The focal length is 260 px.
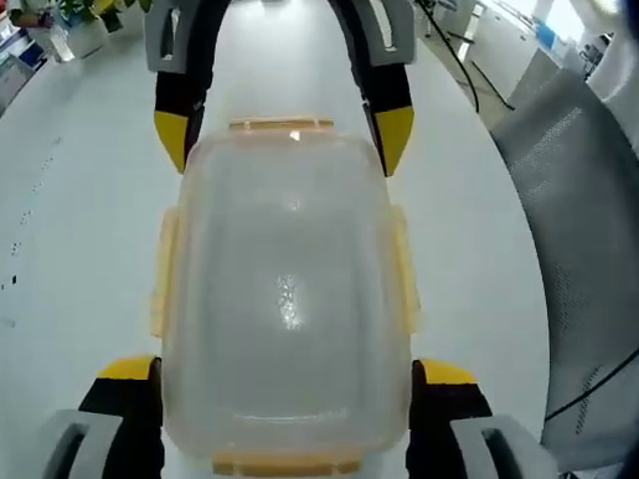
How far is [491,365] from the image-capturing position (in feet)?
0.554

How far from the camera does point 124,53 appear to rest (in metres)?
0.320

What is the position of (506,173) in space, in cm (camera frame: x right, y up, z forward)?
(23.2, 7.9, 25.3)

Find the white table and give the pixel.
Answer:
(57,219)

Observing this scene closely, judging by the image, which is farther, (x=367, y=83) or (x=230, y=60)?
(x=230, y=60)

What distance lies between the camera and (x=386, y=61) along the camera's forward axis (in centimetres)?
8.9

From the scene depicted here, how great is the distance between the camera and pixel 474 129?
27.6cm

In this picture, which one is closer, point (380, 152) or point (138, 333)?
point (380, 152)

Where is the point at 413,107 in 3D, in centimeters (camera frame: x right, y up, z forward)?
(11.8, 15.8, 27.5)

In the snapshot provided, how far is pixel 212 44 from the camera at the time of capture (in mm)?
91

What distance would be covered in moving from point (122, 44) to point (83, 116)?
0.307 metres

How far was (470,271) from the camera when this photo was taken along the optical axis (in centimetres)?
19.9

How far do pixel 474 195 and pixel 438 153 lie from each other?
0.190 feet

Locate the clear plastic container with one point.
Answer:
(284,293)

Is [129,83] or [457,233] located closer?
[457,233]

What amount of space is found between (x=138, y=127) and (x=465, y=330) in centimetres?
39.0

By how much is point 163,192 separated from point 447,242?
0.252m

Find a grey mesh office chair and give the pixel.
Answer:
(604,231)

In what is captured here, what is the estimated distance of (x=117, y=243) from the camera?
0.178 metres

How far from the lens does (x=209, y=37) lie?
86 mm
